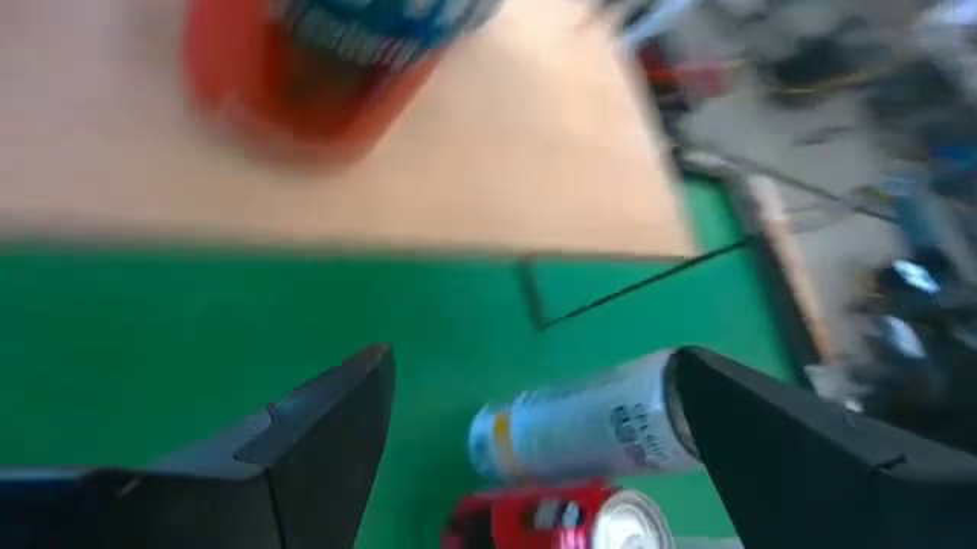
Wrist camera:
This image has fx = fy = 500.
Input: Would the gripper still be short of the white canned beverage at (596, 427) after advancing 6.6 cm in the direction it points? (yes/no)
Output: yes
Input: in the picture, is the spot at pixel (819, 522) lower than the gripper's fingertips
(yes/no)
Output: yes
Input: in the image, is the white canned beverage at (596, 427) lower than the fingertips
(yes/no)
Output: yes
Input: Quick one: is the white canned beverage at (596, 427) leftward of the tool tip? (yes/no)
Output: no
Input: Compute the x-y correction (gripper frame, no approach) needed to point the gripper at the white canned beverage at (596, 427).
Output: right 4.0 cm, down 9.7 cm
